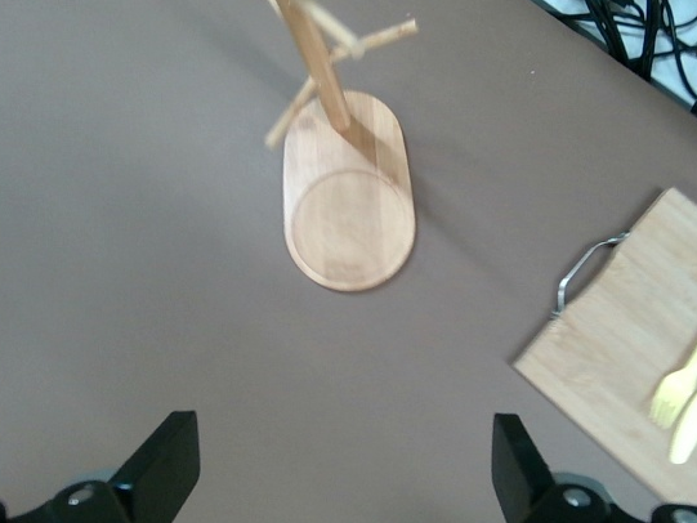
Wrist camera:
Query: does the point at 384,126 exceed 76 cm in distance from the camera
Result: No.
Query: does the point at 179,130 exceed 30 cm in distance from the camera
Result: Yes.
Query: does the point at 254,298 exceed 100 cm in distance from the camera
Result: No.
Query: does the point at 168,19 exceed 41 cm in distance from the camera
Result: Yes.
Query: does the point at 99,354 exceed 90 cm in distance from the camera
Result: No.
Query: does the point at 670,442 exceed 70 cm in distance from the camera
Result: No.
